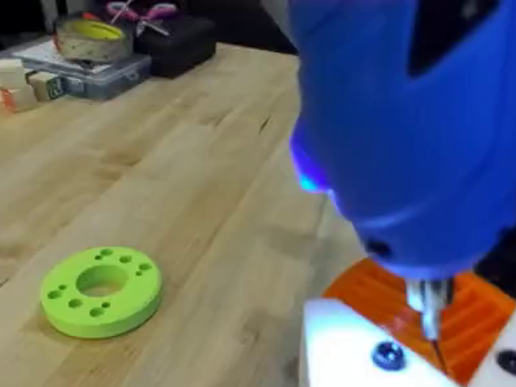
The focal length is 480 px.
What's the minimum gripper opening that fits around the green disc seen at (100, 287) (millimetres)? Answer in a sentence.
Measured across, the green disc seen at (100, 287) comes to 86 millimetres.
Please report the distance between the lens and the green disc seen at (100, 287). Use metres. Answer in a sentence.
Seen from the camera, the green disc seen at (100, 287) lies at a depth of 0.384 metres.
